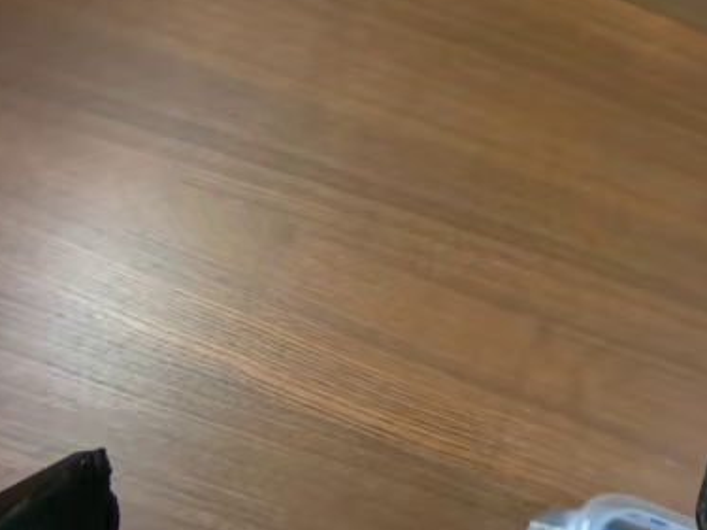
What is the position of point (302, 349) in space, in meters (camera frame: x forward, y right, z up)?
(0.363, -0.029, -0.050)

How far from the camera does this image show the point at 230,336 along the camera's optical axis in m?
0.36

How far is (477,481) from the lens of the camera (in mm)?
343

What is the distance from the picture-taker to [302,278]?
378 millimetres

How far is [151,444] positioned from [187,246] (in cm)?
11.5

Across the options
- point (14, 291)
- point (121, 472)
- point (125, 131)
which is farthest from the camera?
point (125, 131)

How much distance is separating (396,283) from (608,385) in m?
0.14

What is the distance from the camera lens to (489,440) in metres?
0.35

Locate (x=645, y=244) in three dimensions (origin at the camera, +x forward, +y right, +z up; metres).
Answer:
(0.399, 0.199, 0.014)

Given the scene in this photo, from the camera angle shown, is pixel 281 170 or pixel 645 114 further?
pixel 645 114

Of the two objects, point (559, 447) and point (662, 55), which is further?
point (662, 55)

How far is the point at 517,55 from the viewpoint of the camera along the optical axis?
44.4cm

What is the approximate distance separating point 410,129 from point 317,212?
89 millimetres

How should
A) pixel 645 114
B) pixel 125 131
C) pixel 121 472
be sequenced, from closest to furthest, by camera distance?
pixel 121 472, pixel 125 131, pixel 645 114

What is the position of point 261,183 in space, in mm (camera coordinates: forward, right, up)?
(398, -58, 52)

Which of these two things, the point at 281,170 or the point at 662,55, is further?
the point at 662,55

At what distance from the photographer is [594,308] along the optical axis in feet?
1.25

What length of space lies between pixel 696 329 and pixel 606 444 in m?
0.10

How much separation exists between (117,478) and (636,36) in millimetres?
467

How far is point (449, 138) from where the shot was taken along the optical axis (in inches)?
16.43

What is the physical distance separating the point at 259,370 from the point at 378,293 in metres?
0.08

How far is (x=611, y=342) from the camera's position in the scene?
1.230 ft

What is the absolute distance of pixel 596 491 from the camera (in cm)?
34.4
